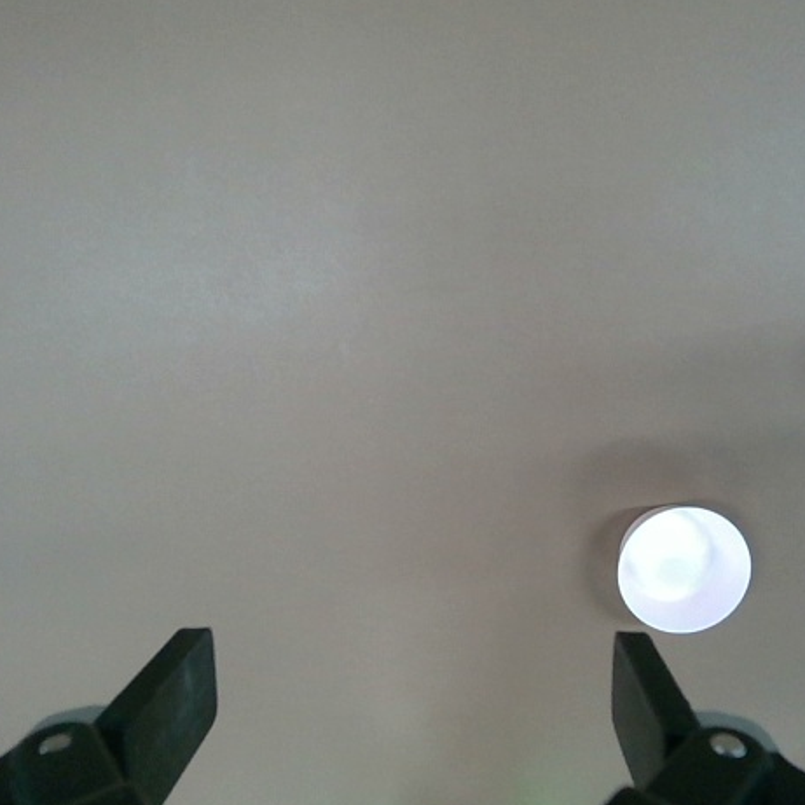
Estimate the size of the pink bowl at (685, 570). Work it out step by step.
Physical size: about 12.3 cm
Edges: (617, 570), (751, 570)
Apparent size = 751 - 617 = 134 px
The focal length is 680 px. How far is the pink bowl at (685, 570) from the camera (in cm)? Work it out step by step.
Distance from the camera = focal length * physical size / apparent size = 680 * 12.3 / 134 = 62.4 cm
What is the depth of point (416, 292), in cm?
61.0
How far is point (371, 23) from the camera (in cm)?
57.3
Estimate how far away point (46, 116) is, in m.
0.590
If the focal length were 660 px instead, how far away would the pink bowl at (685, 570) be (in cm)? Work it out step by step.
Distance from the camera = focal length * physical size / apparent size = 660 * 12.3 / 134 = 60.6 cm
